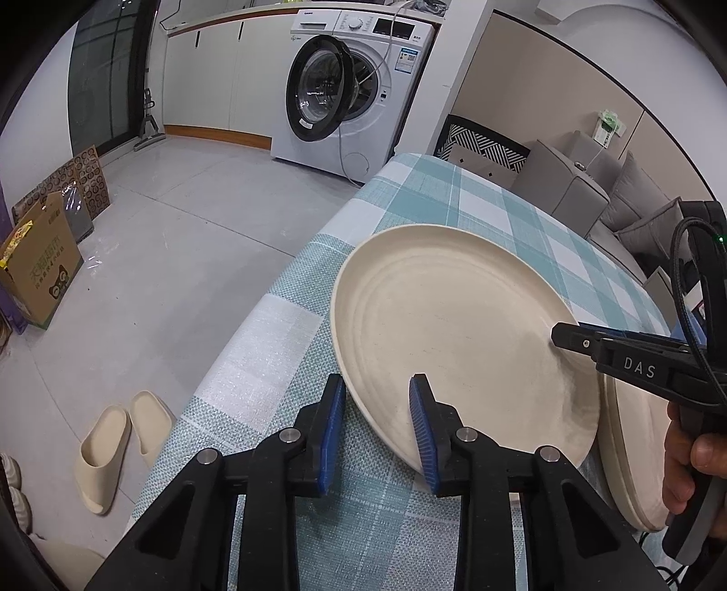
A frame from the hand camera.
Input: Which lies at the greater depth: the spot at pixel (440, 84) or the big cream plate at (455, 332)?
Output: the spot at pixel (440, 84)
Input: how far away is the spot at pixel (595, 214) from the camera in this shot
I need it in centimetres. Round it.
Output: ~73 cm
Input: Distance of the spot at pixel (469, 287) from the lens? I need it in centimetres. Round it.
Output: ~20 cm
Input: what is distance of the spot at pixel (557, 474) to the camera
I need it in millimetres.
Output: ~54 mm
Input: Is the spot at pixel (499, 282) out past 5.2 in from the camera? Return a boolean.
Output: true
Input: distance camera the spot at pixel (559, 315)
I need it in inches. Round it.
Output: ~8 in
